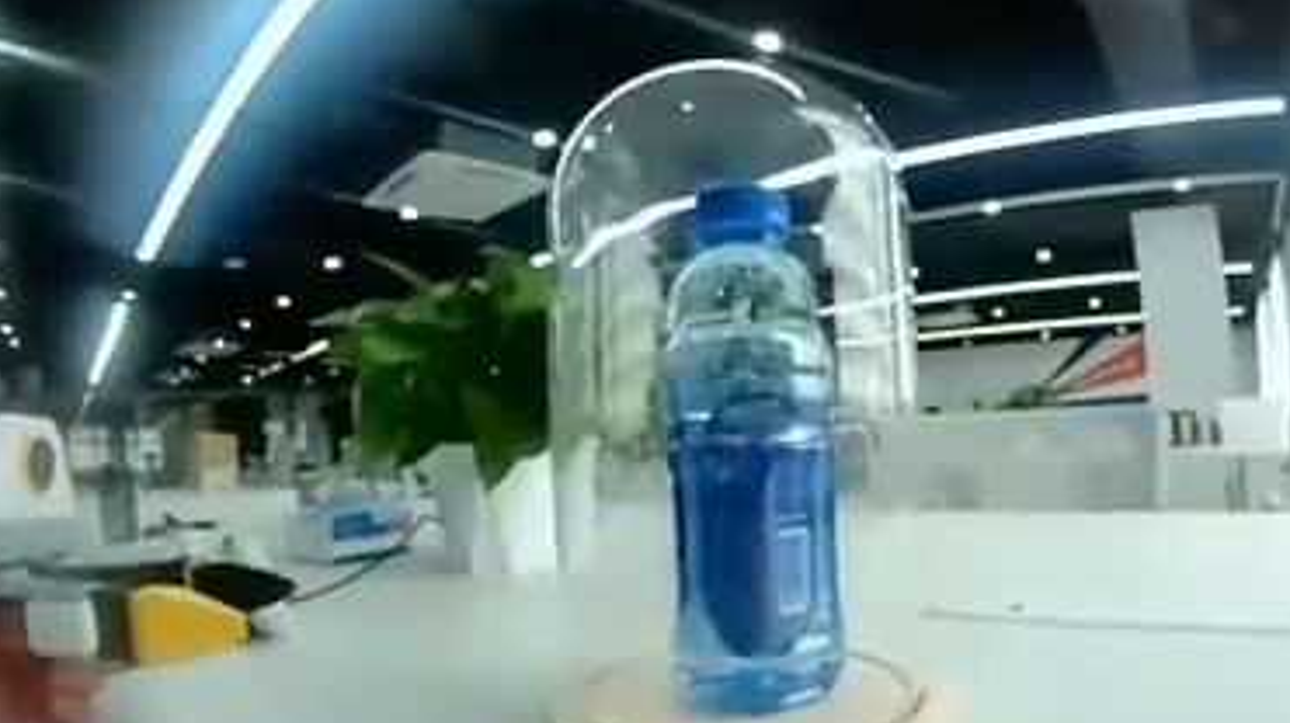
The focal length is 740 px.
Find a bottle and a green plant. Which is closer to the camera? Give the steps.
Bottle: at (745, 345), depth ~ 27.2 cm
Green plant: at (443, 356), depth ~ 59.0 cm
Depths: 27.2 < 59.0
Answer: bottle
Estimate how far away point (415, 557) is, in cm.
82.1
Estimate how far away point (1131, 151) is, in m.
3.84
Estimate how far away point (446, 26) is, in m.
2.69
